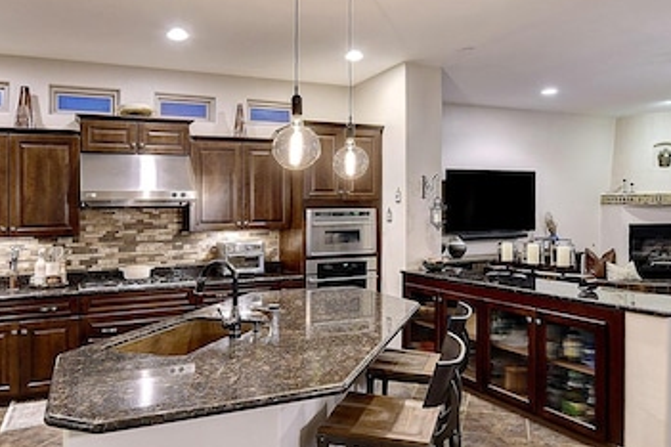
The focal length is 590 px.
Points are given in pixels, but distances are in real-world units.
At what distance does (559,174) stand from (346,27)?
470 centimetres

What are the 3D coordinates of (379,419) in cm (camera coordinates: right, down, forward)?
(18, 78, 230)

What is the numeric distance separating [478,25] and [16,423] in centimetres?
449

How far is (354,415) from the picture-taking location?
7.63 ft

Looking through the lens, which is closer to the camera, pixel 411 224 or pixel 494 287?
pixel 494 287

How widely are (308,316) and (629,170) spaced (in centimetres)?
684

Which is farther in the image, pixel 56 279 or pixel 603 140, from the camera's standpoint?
pixel 603 140

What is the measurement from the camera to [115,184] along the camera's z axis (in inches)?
200

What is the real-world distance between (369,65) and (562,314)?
3046 millimetres

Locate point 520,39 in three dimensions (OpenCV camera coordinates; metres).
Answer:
(1.49, -1.46, 5.03)

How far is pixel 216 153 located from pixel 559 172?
4.93 meters

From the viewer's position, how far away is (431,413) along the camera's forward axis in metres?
2.35

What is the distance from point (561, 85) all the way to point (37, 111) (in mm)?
5232

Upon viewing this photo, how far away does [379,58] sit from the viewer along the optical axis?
5.54 m

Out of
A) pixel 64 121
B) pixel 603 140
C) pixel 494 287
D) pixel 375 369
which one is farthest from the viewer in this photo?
pixel 603 140

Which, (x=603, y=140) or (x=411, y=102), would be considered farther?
(x=603, y=140)

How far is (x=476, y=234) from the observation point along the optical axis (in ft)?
24.7

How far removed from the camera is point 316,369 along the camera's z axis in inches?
84.3

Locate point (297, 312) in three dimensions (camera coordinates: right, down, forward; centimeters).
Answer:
(-23, 53, 345)

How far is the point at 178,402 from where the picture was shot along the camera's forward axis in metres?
1.75

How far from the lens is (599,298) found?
370 centimetres

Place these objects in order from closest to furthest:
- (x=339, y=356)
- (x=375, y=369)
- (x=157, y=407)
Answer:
(x=157, y=407) < (x=339, y=356) < (x=375, y=369)

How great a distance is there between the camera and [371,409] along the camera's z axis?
7.85ft
